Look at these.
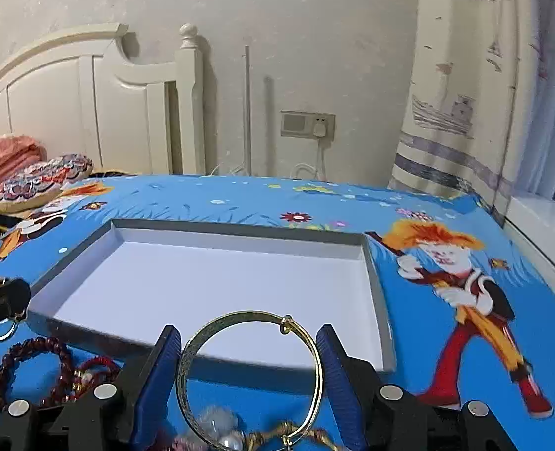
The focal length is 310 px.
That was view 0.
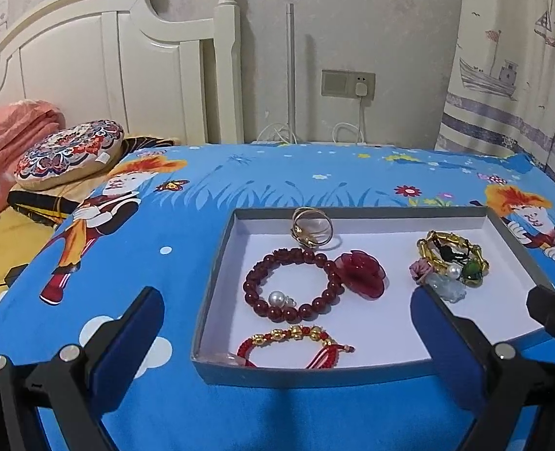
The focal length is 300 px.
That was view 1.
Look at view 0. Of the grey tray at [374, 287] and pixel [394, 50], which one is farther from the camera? Pixel [394, 50].
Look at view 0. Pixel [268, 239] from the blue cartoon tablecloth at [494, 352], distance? About 249 mm.
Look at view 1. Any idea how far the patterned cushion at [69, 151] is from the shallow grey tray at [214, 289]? About 685 mm.
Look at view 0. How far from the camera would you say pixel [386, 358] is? About 169 mm.
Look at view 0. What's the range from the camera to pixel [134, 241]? About 334 mm.
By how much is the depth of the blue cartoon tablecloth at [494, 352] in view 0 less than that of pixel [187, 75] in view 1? 660 mm.
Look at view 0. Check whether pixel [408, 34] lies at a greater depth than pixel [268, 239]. Yep.
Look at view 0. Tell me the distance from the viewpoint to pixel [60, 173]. About 733 mm.
